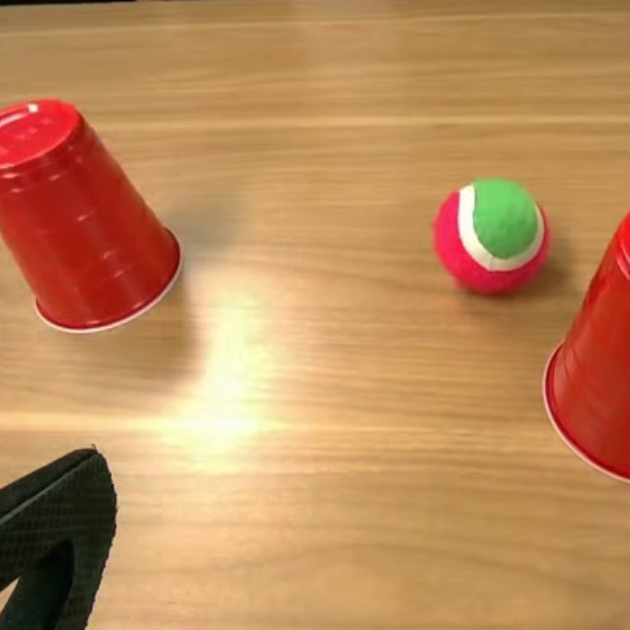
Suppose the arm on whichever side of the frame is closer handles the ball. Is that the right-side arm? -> Yes
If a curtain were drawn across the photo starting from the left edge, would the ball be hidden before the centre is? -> No
